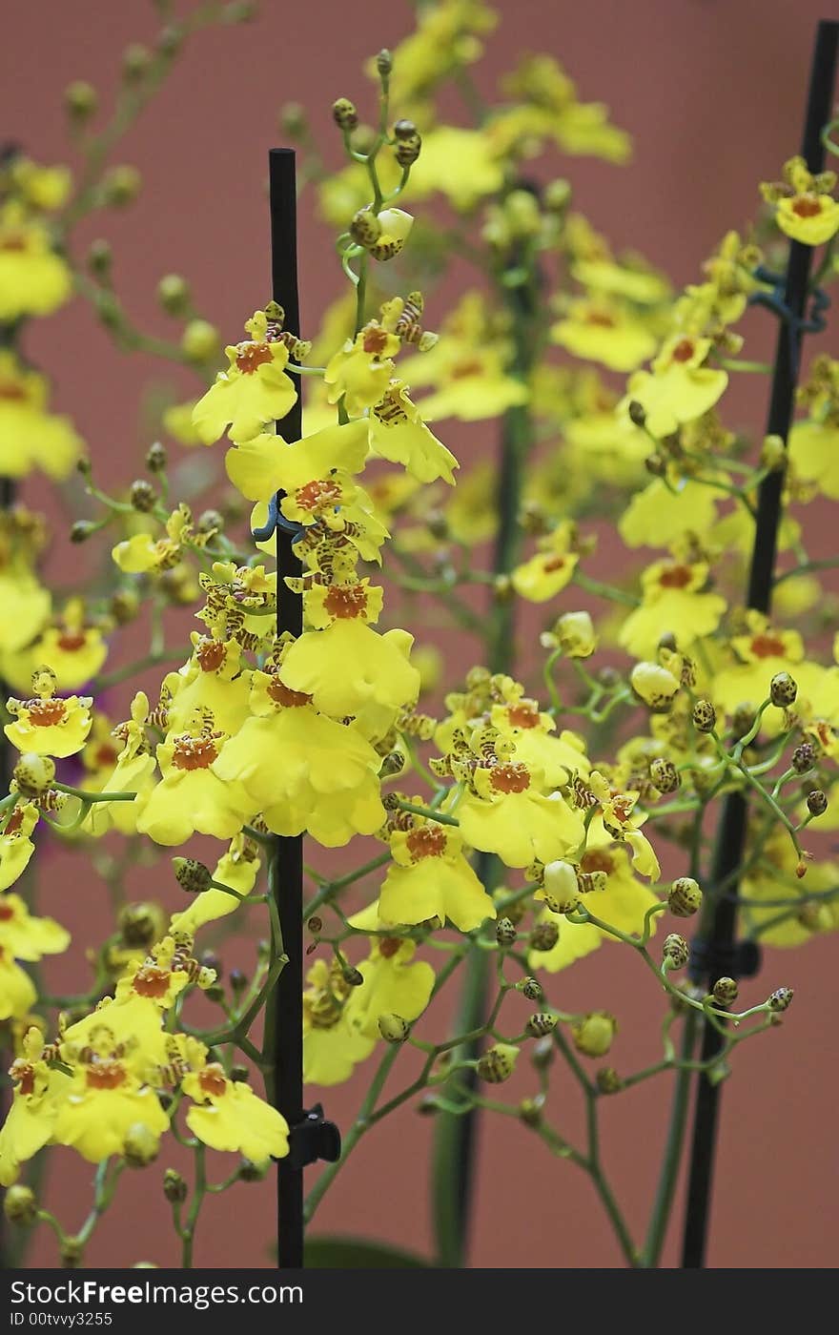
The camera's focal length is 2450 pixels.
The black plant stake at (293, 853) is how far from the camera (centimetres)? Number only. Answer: 58.6
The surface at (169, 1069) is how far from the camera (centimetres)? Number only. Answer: 55.9
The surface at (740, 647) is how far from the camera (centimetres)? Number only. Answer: 69.4
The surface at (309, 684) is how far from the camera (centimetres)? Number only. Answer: 55.3
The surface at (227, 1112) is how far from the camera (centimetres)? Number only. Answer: 56.4
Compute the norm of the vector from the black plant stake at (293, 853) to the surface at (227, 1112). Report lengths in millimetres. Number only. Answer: 63
